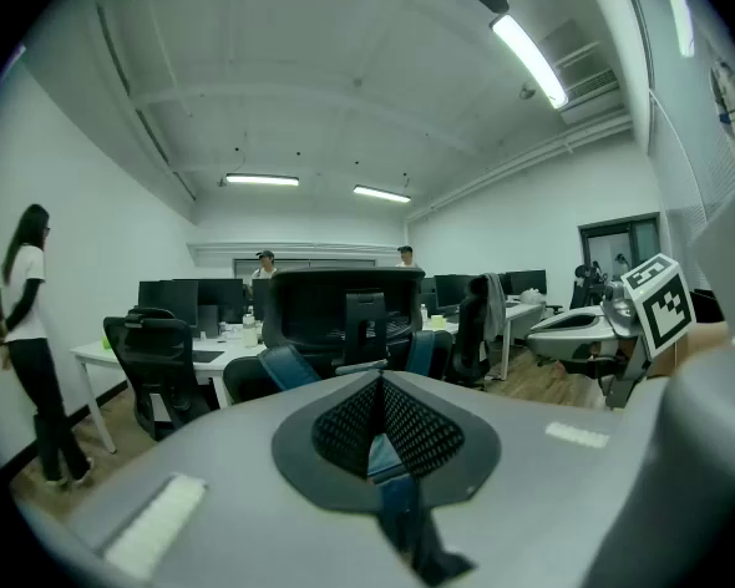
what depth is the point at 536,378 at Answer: 150.9 centimetres.
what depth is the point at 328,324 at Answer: 32.9 centimetres.
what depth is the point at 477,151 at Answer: 232.7 centimetres.
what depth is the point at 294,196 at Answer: 351.7 centimetres.
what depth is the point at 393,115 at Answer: 184.3 centimetres.
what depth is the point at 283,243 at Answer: 351.9 centimetres.
